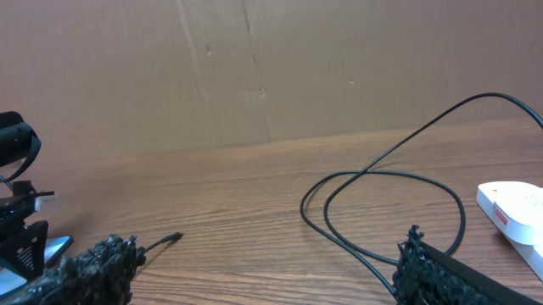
Looking at pixel 234,238 and pixel 224,199, the one further back is pixel 224,199.
Between the cardboard wall at 254,69 and the white socket at 517,207, the distance is 486mm.
Pixel 424,102 lies at roughly 552mm from the camera.
In this image, the depth of pixel 260,254 is roughly 343mm.
From the viewpoint of this photo, the cardboard wall at 254,69 is 592mm away.
Between the white socket at 517,207 and pixel 521,89, the lens is nearest to the white socket at 517,207.
Straight-line distance, pixel 424,102 to pixel 312,207: 340mm.
